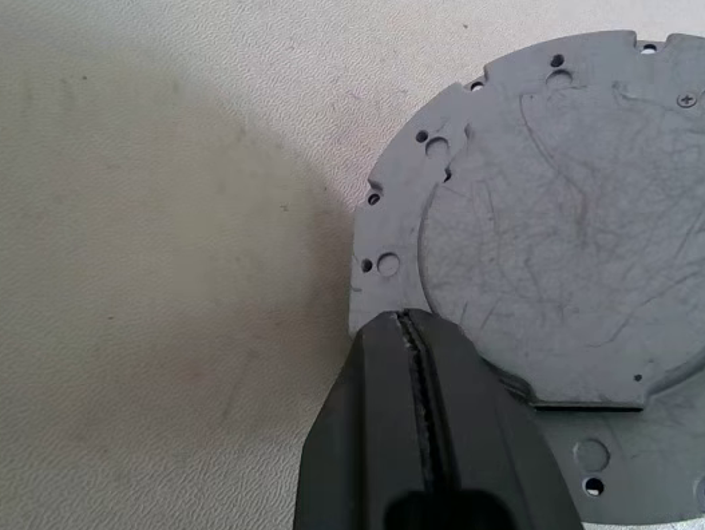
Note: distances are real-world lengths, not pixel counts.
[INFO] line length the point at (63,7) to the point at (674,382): 170 mm
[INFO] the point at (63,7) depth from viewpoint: 143 mm
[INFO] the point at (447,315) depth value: 101 mm
